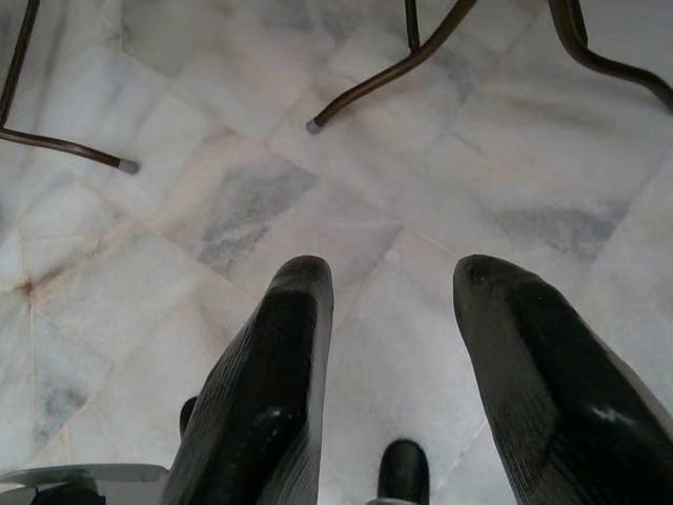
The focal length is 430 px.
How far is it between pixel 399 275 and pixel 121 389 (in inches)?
20.56

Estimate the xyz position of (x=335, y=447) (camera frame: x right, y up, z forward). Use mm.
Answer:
(-3, -301, 652)

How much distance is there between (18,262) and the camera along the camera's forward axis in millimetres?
864

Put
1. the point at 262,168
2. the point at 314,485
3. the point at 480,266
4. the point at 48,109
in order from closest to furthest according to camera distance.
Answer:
the point at 314,485, the point at 480,266, the point at 262,168, the point at 48,109

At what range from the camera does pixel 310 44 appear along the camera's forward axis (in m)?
0.91

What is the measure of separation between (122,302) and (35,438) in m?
0.27

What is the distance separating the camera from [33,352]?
0.80 metres

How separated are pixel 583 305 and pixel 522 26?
1.891 ft

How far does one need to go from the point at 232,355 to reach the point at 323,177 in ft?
2.49

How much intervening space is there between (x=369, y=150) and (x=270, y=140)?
0.660ft

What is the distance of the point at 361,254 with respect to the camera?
0.74m

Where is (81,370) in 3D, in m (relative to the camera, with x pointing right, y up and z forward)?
(-0.463, -0.217, 0.767)

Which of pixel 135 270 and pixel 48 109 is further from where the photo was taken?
pixel 48 109

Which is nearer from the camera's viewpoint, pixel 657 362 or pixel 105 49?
pixel 657 362

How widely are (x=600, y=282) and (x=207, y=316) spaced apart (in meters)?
0.66

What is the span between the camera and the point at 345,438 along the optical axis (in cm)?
65.4

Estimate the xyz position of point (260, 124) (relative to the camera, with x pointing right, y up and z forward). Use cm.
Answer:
(-15.9, 25.5, 86.8)

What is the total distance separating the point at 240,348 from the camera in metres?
0.06

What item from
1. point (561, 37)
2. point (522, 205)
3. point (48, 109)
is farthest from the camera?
point (48, 109)

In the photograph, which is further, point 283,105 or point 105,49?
point 105,49

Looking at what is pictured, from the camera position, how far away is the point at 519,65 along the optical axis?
838 millimetres

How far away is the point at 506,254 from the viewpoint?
2.323 ft

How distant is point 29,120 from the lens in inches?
38.16
